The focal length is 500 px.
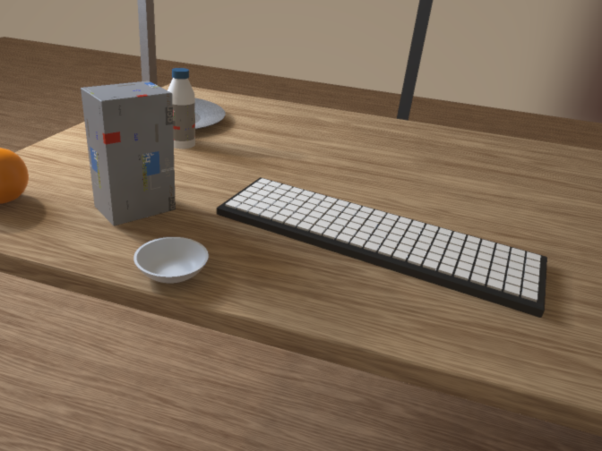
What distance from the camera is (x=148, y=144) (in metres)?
0.65

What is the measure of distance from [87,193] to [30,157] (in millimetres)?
185

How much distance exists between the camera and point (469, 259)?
2.130 feet

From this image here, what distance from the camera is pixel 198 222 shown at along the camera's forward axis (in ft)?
2.29

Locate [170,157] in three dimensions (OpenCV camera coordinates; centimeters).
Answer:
(-17.8, -9.3, 67.9)

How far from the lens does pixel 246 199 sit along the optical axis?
29.17 inches

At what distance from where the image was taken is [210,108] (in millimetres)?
1125

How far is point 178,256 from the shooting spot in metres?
0.61

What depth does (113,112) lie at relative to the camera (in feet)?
1.96

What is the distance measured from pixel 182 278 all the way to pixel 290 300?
0.404 ft

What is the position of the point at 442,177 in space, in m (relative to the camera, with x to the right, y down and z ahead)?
(0.255, -0.087, 0.925)

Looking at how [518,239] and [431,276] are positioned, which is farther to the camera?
[518,239]

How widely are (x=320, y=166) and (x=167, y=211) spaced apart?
1.041 feet

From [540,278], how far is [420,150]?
468 millimetres

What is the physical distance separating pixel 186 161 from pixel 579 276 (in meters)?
0.63

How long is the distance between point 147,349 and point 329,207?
3.764 feet

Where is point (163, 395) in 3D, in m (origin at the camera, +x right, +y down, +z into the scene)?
(-0.412, 0.511, 1.486)

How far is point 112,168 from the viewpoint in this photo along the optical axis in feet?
2.06

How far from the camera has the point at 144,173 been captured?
66.2 cm
